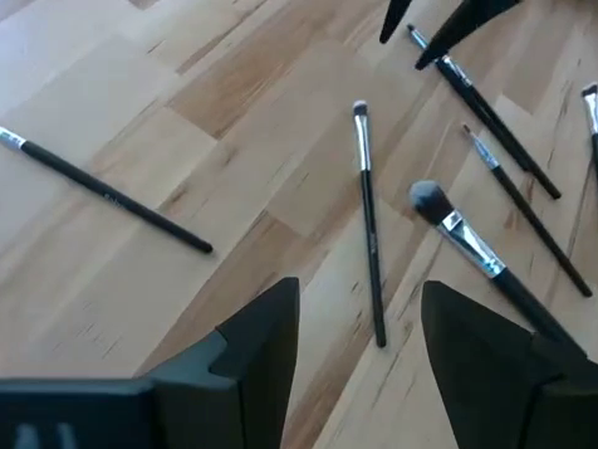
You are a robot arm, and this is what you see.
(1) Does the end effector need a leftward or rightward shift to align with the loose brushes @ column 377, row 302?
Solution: Right.
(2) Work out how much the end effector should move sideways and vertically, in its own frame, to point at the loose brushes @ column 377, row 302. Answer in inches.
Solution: Right: 0.6 in, down: 2.3 in.
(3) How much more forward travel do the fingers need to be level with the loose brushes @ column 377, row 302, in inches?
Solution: ~4.0 in.
